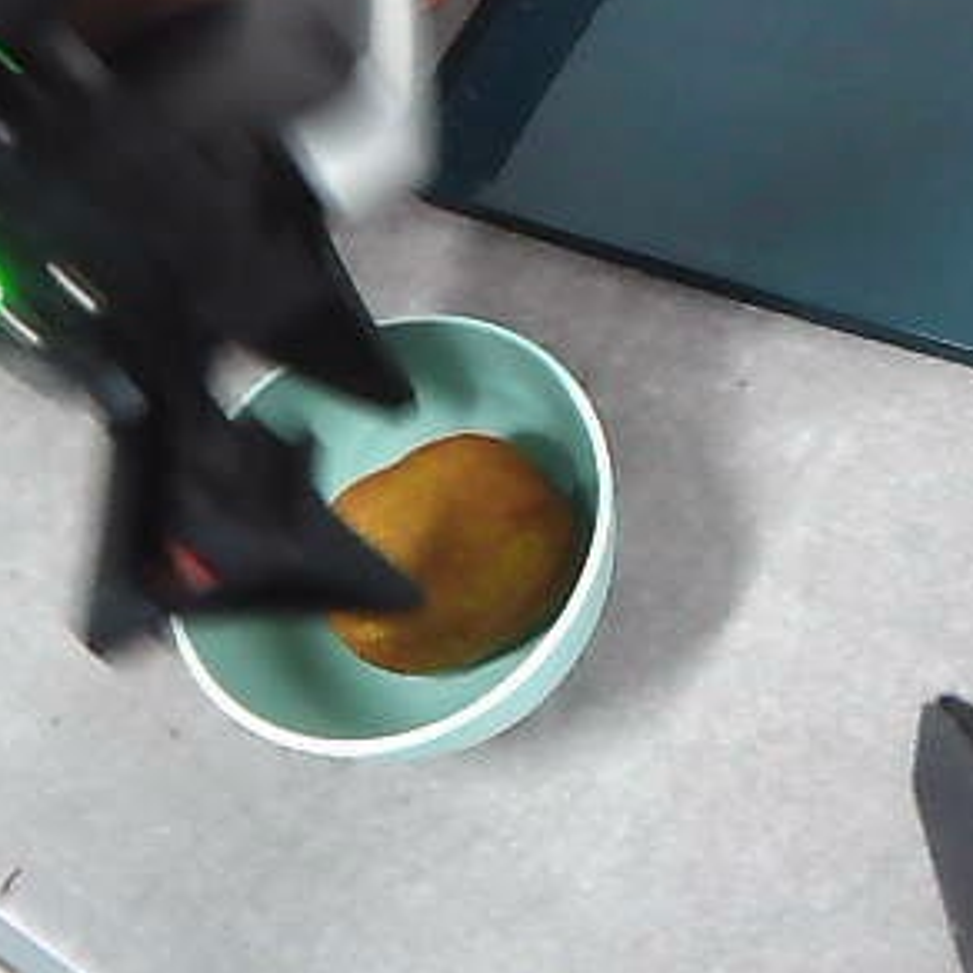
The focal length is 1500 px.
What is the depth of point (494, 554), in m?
0.378
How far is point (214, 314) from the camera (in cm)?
29.1
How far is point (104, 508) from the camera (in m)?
0.309
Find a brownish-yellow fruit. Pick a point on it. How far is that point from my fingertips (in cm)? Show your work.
Where the fingertips would meet: at (449, 750), depth ≈ 12.3 cm
Brownish-yellow fruit: at (464, 511), depth ≈ 38.1 cm
Ahead = object depth - fingertip depth = 38.1 - 12.3 = 25.8 cm
Right of the fingertips ≈ 0.6 cm
Down from the fingertips ≈ 0.2 cm
Straight-line distance = √(ahead² + right² + down²) = √(25.8² + 0.6² + 0.2²) = 25.8 cm
